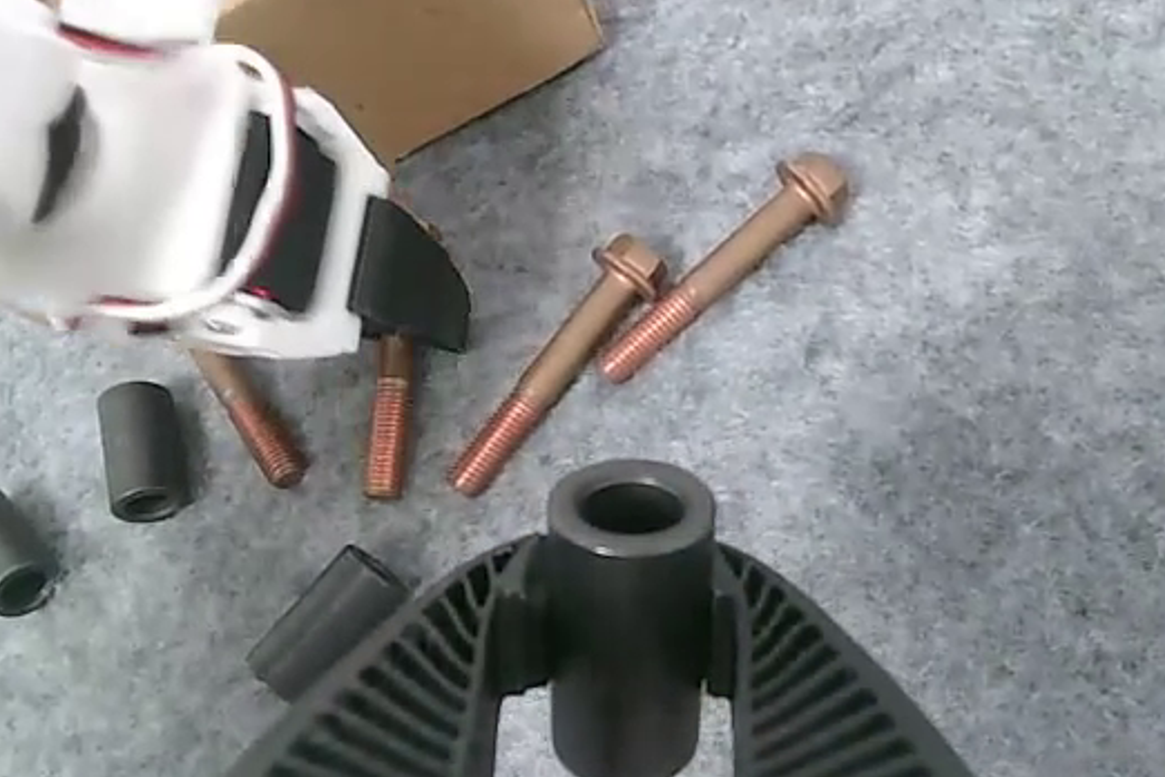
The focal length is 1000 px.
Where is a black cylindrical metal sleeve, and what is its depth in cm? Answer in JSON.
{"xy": [626, 552], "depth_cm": 9.9}
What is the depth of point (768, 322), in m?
0.248
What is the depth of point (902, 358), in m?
0.236
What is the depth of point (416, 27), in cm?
26.1
